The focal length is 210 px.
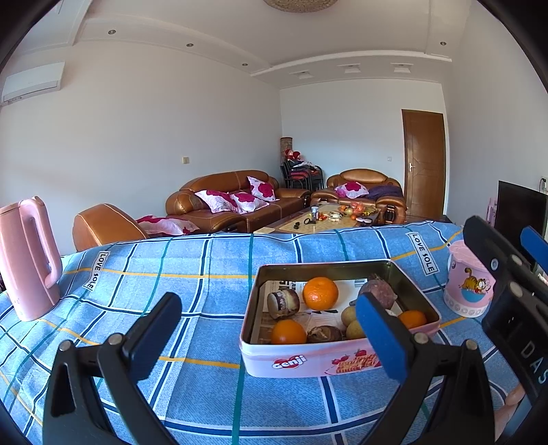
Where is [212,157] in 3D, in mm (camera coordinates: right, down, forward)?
(-834, -1147, 2923)

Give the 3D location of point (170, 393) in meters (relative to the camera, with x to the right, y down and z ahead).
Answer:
(-0.091, 0.150, 0.138)

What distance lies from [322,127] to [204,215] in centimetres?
324.0

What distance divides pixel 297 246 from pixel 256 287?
12.0 cm

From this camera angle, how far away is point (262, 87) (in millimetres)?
3589

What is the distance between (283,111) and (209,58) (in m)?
2.23

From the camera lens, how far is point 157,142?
2.16 metres

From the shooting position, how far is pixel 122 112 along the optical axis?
1.66m

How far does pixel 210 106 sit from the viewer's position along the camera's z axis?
270.7 centimetres

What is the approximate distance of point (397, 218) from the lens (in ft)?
8.79

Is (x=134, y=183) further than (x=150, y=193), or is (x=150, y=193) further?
(x=150, y=193)

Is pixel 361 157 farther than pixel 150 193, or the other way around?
pixel 361 157

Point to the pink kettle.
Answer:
(28, 258)

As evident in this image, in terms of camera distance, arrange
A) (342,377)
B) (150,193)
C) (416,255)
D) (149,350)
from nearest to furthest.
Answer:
1. (149,350)
2. (342,377)
3. (416,255)
4. (150,193)

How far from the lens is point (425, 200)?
3.24m

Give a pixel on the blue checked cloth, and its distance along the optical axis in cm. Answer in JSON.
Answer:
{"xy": [178, 274], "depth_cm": 32.5}

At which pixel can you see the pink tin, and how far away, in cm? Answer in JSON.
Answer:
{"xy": [339, 357], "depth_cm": 15.2}

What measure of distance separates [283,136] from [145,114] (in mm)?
3171

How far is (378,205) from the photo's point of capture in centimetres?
279.3

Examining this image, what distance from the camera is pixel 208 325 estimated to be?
0.24 metres
